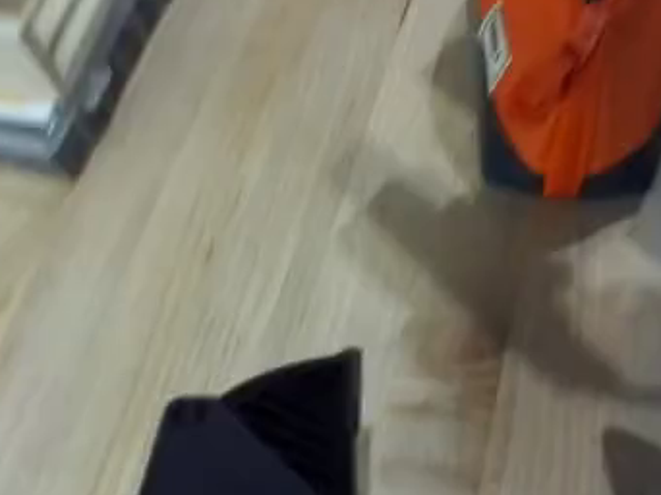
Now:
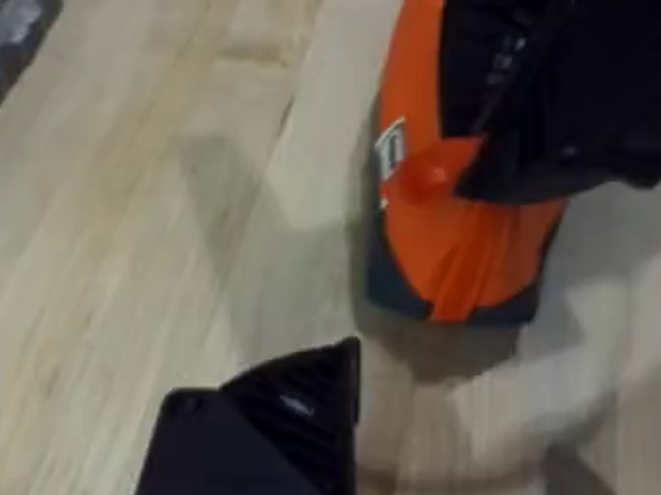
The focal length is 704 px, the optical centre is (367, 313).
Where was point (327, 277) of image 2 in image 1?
[448, 154]
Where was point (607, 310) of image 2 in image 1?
out of view
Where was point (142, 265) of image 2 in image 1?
[280, 153]
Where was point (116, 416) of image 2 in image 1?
[263, 281]
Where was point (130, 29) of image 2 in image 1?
out of view
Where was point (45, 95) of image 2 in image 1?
[194, 9]
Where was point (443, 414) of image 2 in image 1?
[559, 276]
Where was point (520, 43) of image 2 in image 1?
out of view
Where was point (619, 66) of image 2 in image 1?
out of view
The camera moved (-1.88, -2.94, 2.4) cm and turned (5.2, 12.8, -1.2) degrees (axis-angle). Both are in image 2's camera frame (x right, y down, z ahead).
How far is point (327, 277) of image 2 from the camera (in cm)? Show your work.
In image 1: (448, 154)
Lens distortion: small
Without the rotation = (448, 154) rotated by (-5.2, -12.8, 1.2) degrees = (293, 220)
Parallax in y = 220 - 277 = -57 px
Pixels from centre = 220 - 313 = -93 px
Depth = (focal length * move down - pixels from centre * move ahead) / parallax = (704 * (-2.94) - (-93) * 2.4) / (-57) = (-2069.76 - (-223.2)) / (-57) = -1846.56 / (-57) = 32.4 cm
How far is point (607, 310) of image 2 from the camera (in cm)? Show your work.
In image 1: out of view, so can't triangulate
Estimated depth ≈ 33.4 cm
